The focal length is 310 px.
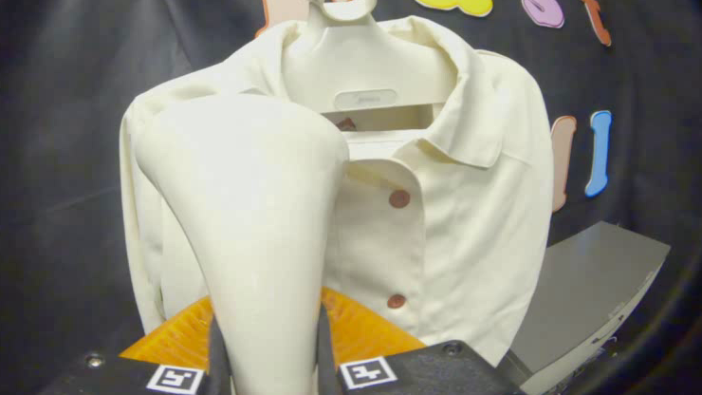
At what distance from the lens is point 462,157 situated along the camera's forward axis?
0.735ft

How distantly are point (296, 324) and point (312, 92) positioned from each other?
0.181 m

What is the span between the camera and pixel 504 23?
0.559 m

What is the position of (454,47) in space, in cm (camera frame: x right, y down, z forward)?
(9.7, -13.7, 21.9)

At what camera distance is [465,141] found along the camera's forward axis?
0.223 meters

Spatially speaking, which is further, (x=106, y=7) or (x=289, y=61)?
(x=106, y=7)

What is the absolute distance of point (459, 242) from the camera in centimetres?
24.2

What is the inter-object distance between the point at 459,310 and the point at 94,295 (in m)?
0.441

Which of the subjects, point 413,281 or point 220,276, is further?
point 413,281

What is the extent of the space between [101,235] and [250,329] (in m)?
0.373

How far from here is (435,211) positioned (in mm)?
230

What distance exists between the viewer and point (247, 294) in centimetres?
9.6

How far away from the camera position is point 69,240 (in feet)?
0.867

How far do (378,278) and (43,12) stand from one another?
559mm

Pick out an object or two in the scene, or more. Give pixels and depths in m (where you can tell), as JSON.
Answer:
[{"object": "cream button-up shirt", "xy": [466, 198], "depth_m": 0.236}, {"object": "cream plastic garment steamer", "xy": [252, 227], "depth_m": 0.097}, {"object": "white hanger", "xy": [357, 56]}]

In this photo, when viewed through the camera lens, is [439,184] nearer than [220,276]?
No

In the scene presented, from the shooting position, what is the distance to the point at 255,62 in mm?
191

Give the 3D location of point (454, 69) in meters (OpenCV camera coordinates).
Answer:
(0.094, -0.116, 0.227)
